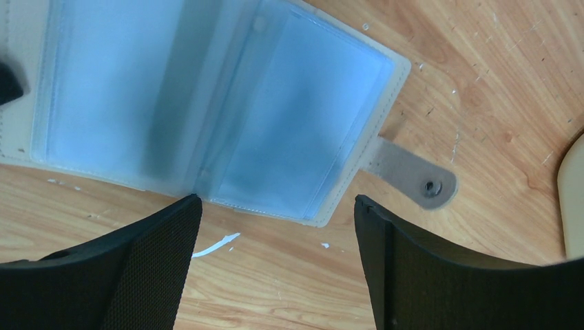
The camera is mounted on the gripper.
Question: right shift needed to reach the card holder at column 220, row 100? Write 1 for yes and 0 for no.
Answer: 0

Question: How far in front of the end effector tip, along its axis, is the card holder? Answer in a sentence.
Answer: In the gripper's forward direction, the gap from the tips to the card holder measures 2.6 cm.

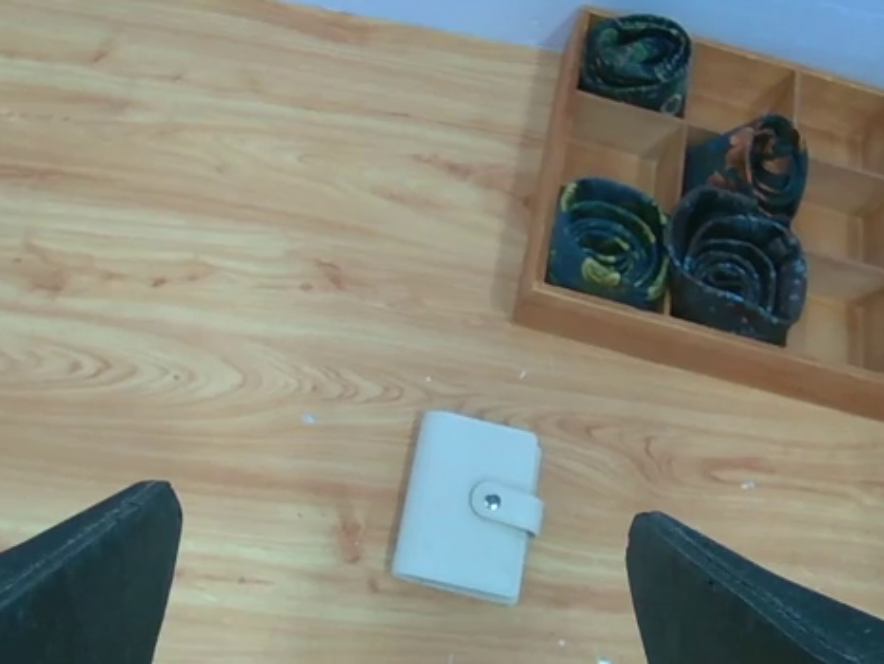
Question: right shift needed to reach the card holder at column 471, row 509? Write 1 for yes and 0 for no.
Answer: 1

Question: How far in front of the end effector tip, along its axis, is the card holder? Answer in a sentence.
Answer: In the gripper's forward direction, the gap from the tips to the card holder measures 19.3 cm.

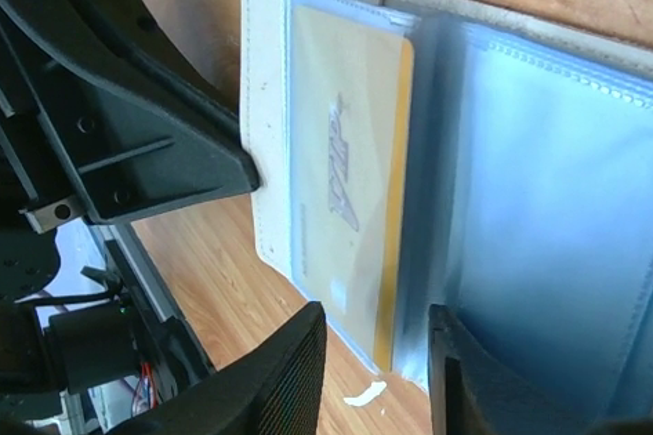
Question: How far in front of the end effector tip, along its axis, is the yellow credit card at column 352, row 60? Answer in a sentence.
Answer: In the gripper's forward direction, the gap from the tips to the yellow credit card measures 3.7 cm.

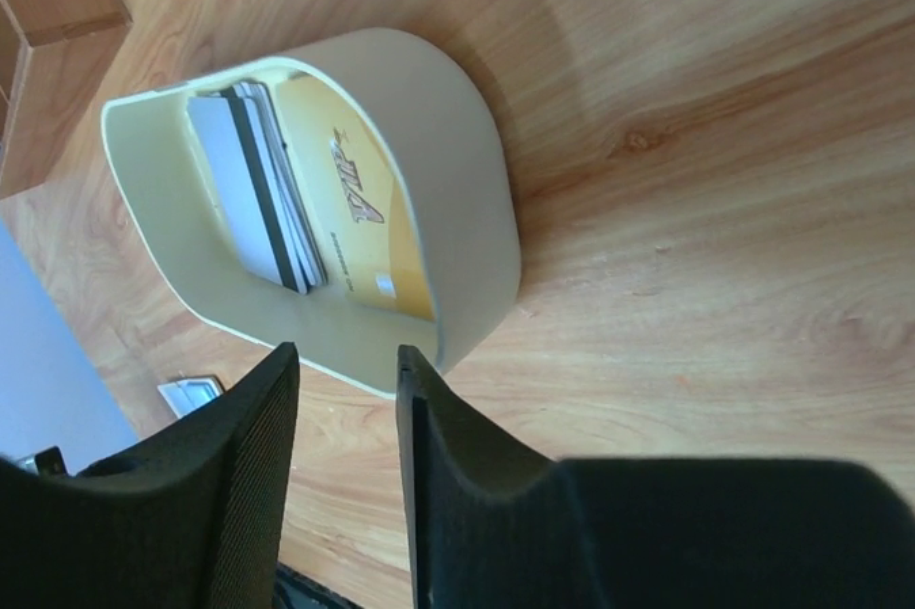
Question: How far in front of the end effector tip, along its axis, is the yellow credit card? Answer in a sentence.
Answer: In the gripper's forward direction, the gap from the tips to the yellow credit card measures 7.6 cm.

